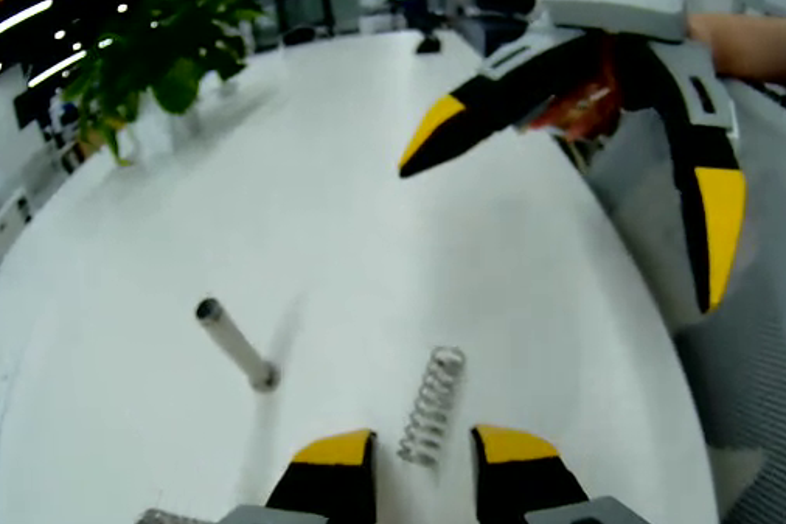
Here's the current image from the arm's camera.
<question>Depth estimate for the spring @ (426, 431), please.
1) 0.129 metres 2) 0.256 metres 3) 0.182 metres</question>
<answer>1) 0.129 metres</answer>
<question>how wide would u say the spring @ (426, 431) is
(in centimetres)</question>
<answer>1.6 centimetres</answer>
